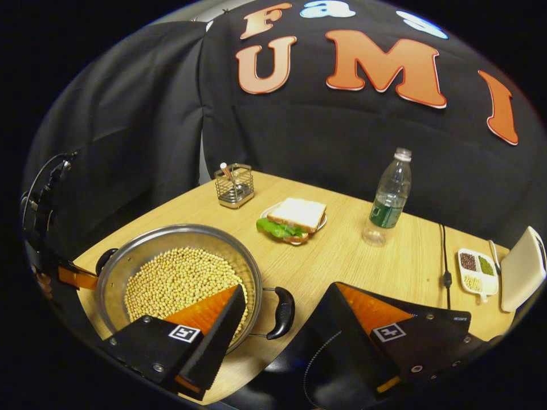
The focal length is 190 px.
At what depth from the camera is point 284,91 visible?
51.1 centimetres

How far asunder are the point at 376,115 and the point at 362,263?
17.64 inches

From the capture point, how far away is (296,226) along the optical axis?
0.36 meters

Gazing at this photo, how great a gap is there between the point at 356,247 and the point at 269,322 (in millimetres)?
243

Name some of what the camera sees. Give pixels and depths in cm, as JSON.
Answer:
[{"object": "table", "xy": [354, 250], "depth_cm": 34.1}]

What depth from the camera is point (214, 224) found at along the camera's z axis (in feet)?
1.45

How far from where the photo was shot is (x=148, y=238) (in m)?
0.27

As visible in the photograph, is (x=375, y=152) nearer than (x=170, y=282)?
No

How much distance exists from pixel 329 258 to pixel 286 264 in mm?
86

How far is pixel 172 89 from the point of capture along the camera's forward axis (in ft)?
1.79

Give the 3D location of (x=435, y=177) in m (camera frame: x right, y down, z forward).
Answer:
(0.464, -0.094, 0.367)

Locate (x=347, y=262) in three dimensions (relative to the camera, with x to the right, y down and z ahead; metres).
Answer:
(0.142, 0.126, 0.313)

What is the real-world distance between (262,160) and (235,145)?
0.522 ft

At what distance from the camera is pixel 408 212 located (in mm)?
479

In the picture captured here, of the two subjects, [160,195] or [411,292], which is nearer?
[411,292]

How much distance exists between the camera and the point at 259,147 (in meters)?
0.72

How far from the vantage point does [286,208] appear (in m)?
0.41

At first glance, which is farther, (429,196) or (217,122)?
(217,122)
